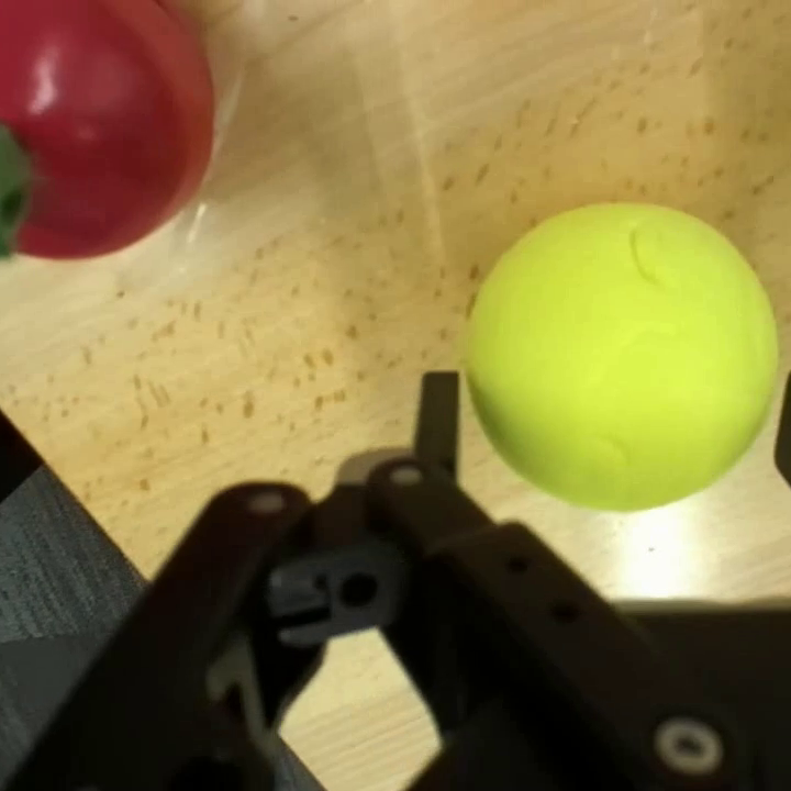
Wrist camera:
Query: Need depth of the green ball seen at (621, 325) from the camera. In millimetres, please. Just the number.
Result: 138
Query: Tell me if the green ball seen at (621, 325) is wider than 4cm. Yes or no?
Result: Yes
